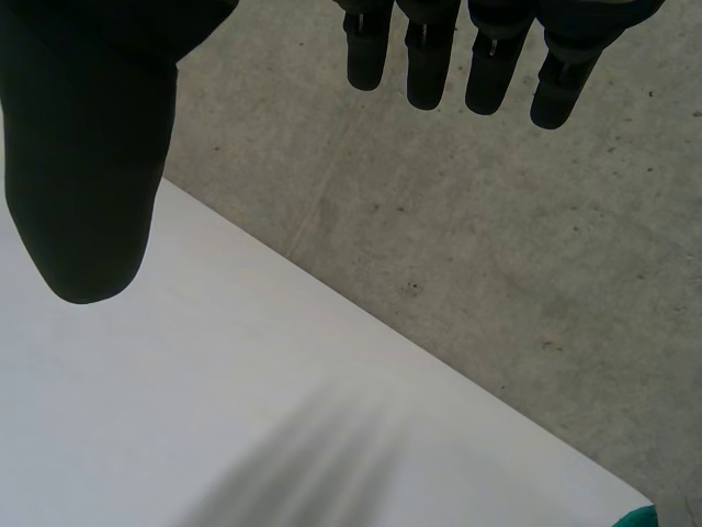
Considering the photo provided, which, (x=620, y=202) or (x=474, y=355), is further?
(x=474, y=355)

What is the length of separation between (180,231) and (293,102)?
0.275 meters

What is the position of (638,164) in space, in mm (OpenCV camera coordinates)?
(369, -121, 541)

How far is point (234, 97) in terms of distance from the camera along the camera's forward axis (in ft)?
2.426

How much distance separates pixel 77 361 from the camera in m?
0.314

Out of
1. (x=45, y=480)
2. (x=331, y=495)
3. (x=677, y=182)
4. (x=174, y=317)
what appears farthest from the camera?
(x=677, y=182)

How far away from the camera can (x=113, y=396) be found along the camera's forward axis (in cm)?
30.1

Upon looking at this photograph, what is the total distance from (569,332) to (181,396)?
0.506 m

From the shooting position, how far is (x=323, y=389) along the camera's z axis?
431mm

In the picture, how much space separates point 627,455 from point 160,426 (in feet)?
1.986

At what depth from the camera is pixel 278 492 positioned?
0.295 meters

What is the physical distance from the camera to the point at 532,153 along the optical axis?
1.915 ft

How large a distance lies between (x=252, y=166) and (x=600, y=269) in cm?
55.4

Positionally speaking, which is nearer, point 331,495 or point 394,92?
point 331,495

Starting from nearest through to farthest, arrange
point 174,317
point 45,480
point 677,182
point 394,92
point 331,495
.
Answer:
point 45,480
point 331,495
point 174,317
point 677,182
point 394,92

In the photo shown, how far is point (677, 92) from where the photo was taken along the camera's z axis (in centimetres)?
52.0

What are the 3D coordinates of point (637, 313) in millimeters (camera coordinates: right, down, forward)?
(380, 70, 560)

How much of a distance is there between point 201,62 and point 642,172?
706 mm

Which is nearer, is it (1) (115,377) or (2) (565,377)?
(1) (115,377)

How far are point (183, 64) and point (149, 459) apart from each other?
70.6 centimetres

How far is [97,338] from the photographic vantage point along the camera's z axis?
0.343m

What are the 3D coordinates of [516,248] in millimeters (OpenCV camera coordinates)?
(237, -16, 605)

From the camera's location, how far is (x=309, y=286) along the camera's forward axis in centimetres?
67.2
